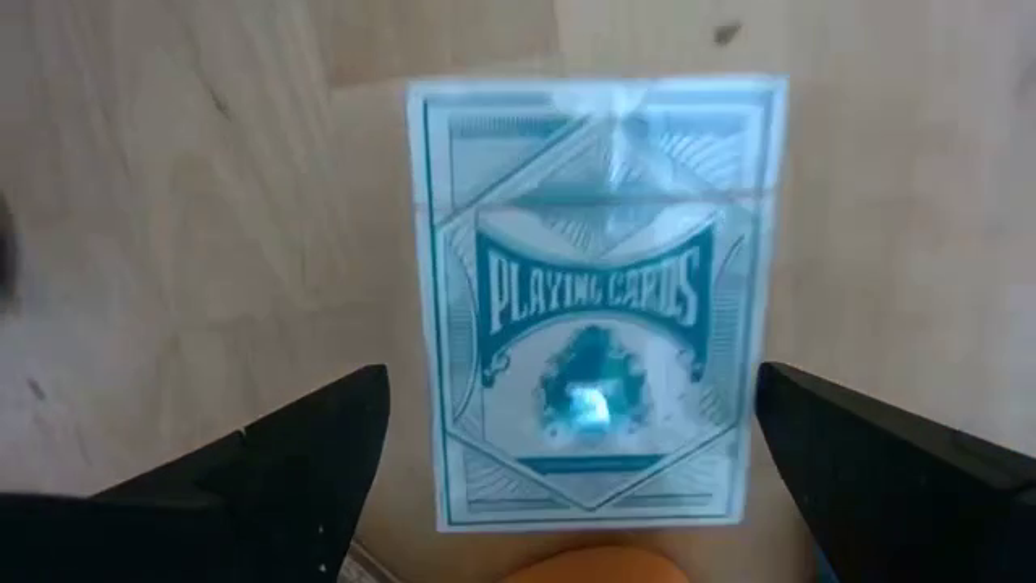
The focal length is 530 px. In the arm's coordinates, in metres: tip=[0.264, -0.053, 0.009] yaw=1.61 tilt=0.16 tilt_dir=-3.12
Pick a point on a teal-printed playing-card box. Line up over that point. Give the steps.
Teal-printed playing-card box: at (594, 303)
Going straight down, the gripper lands at: (571, 383)
Gap right in the picture ~ 0.004 m
Gap up in the picture ~ 0.018 m
Picture right, in the arm's axes = (cos(yaw), sin(yaw)) = (cos(1.61), sin(1.61)) = (-0.039, 0.999)
Picture up, in the arm's axes = (-sin(yaw), cos(yaw)) = (-0.999, -0.039)
Move = gap right * picture right + gap up * picture up = 0.004 * (-0.039, 0.999) + 0.018 * (-0.999, -0.039) = (-0.018, 0.003) m
Target = tip + move = (0.264, -0.053) + (-0.018, 0.003) = (0.246, -0.050) m
Length of the move = sqrt((-0.018)**2 + 0.003**2) = 0.018 m
Lined up to begin with (within 0.02 m)? 0.018 < 0.02, so yes
